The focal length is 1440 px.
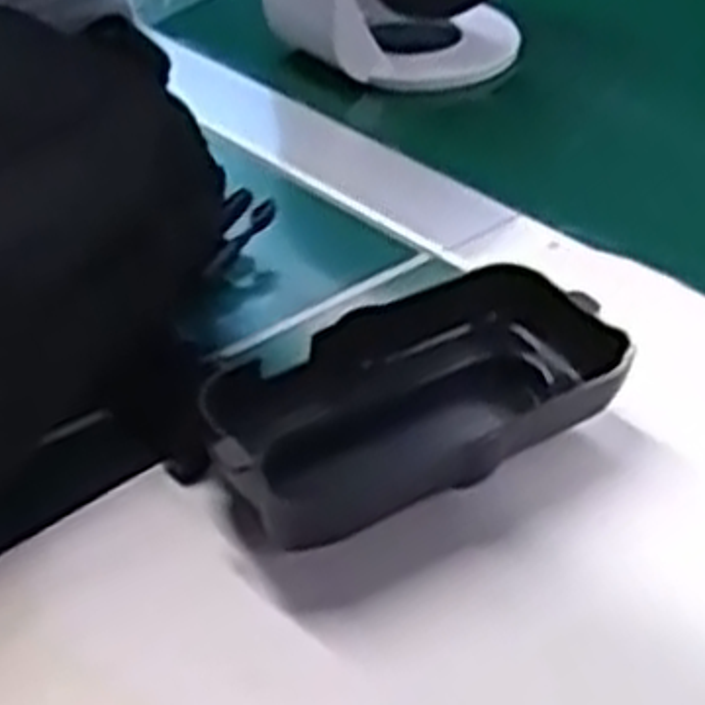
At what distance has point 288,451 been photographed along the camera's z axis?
1.191 feet

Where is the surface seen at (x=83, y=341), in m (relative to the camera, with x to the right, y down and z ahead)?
(-0.072, -0.003, 0.383)

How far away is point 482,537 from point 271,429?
0.193ft

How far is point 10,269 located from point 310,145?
22.0 cm

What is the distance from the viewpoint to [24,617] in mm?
323

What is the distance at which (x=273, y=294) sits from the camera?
0.458m

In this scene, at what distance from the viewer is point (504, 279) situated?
38.5 cm

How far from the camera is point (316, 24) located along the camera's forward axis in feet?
1.836

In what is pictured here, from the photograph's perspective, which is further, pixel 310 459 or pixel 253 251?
pixel 253 251

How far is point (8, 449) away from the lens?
35.9 centimetres

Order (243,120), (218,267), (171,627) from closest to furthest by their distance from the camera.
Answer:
(171,627)
(218,267)
(243,120)

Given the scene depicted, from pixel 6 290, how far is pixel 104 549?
0.072 metres

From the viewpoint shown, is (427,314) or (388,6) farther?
(388,6)

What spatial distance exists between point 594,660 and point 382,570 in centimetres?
5.2

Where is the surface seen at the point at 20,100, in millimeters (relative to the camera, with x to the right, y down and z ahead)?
(-93, -71, 397)

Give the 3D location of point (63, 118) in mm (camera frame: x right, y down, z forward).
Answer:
(-83, -67, 407)

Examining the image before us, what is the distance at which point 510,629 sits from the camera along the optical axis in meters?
0.327

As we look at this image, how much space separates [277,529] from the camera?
1.095ft

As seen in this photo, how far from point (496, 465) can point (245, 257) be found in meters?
0.127

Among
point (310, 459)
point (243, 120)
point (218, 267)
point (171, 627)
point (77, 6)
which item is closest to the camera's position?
point (171, 627)

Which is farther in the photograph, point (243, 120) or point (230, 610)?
point (243, 120)

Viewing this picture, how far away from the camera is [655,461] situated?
1.219ft

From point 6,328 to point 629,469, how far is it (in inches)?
6.37
